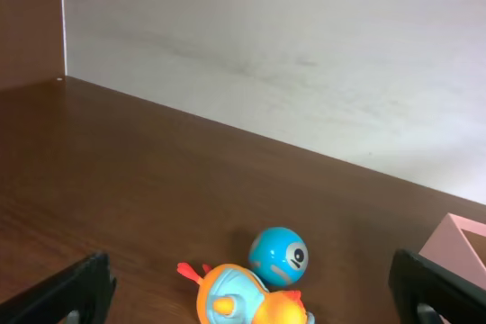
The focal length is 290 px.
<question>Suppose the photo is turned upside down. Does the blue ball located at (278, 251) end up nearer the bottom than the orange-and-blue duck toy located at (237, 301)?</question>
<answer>Yes.</answer>
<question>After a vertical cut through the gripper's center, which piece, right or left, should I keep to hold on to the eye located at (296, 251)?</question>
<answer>Right.</answer>
